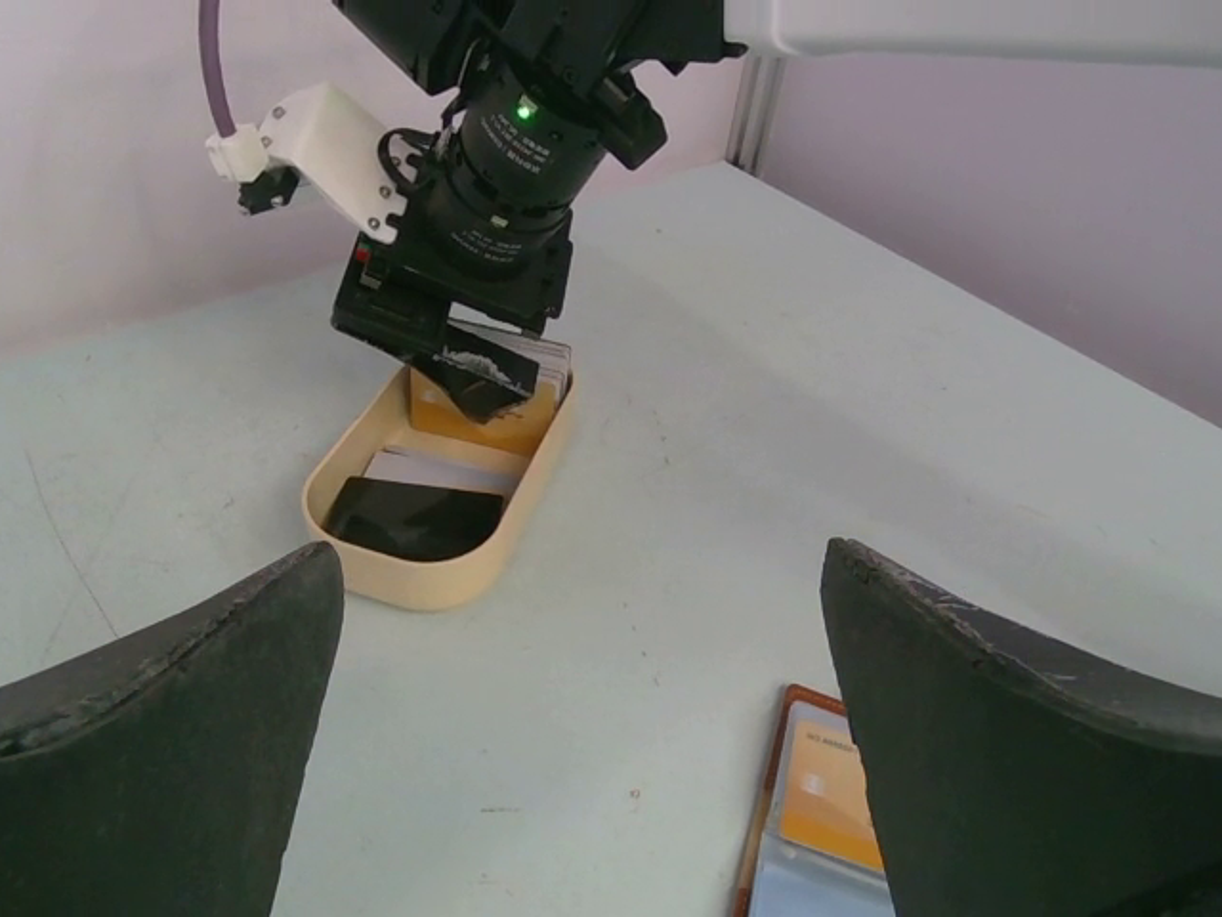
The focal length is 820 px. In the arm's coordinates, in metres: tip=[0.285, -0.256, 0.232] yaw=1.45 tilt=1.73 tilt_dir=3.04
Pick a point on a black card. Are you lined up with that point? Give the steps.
Black card: at (421, 524)
Where the gripper would land if lowered vertically: below the picture
Gap right in the picture: about -0.069 m
Gap up in the picture: about 0.199 m
Picture right, in the arm's axes = (cos(yaw), sin(yaw)) = (cos(1.45), sin(1.45)) = (0.121, 0.993)
Picture up, in the arm's axes = (-sin(yaw), cos(yaw)) = (-0.993, 0.121)
Move = gap right * picture right + gap up * picture up = -0.069 * (0.121, 0.993) + 0.199 * (-0.993, 0.121) = (-0.206, -0.044) m
New position = tip + move = (0.285, -0.256) + (-0.206, -0.044) = (0.079, -0.300) m
Length of the move = sqrt((-0.206)^2 + (-0.044)^2) = 0.211 m
Lined up (within 0.02 m)? 0.211 >= 0.02, so no
